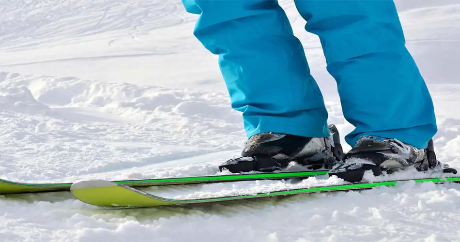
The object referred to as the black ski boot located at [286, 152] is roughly 0.32 m long.
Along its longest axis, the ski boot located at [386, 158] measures 0.30 m.
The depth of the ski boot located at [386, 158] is 2.02 m.
